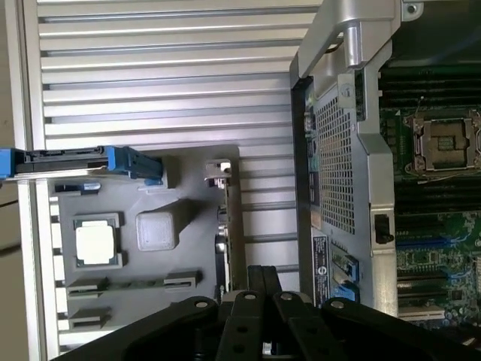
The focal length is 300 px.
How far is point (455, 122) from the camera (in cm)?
34.5
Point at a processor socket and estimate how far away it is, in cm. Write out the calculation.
Pixel: (445, 135)
Opposite edges: (442, 110), (442, 175)
Apparent span = 175 − 110 = 65 px
Actual span ≈ 7.6 cm
Depth = focal length × actual span ÷ apparent span = 300 × 7.6 ÷ 65 = 35.1 cm
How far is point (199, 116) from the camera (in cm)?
36.0
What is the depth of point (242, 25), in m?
0.359
